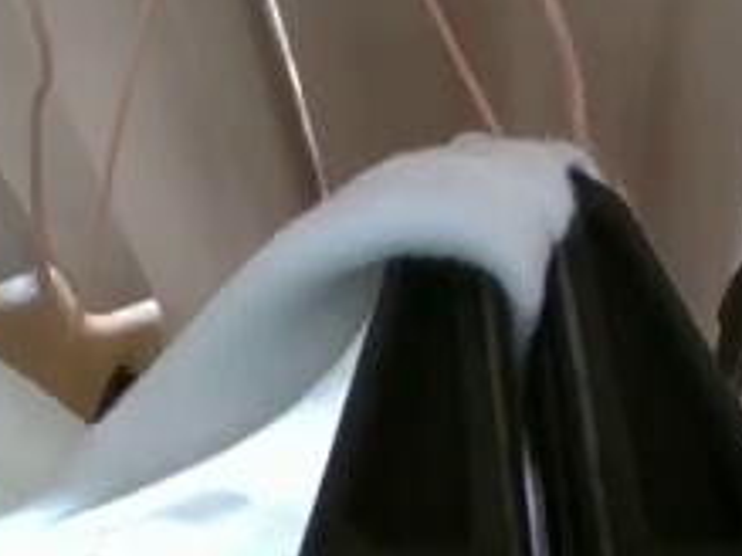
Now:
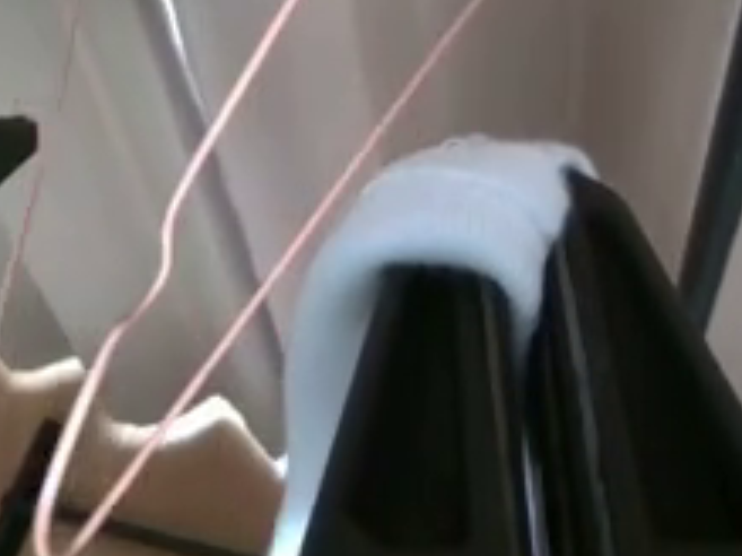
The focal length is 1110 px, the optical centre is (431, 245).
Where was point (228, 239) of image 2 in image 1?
[301, 183]
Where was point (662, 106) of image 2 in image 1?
[738, 29]
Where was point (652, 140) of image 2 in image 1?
[726, 64]
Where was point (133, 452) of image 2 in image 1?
hidden
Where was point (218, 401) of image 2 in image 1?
hidden
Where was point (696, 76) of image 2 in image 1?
out of view
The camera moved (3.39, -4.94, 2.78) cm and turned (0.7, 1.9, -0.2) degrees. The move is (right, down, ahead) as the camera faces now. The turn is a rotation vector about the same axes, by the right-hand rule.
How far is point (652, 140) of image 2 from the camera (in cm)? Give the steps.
Same point in image 1: (726, 64)
Lens distortion: small
With the camera's turn undone = (726, 64) rotated by (-0.7, -1.9, 0.2) degrees = (687, 80)
Parallax in y = 80 - 140 = -60 px
Pixels from centre = 80 - 245 = -165 px
Depth = (focal length × move down - pixels from centre × move ahead) / parallax = (1110 × (-4.94) - (-165) × 2.78) / (-60) = (-5483.4 - (-458.7)) / (-60) = -5024.7 / (-60) = 83.7 cm
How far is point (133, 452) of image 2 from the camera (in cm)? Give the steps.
Same point in image 1: hidden, so can't triangulate
Depth ≈ 148.6 cm
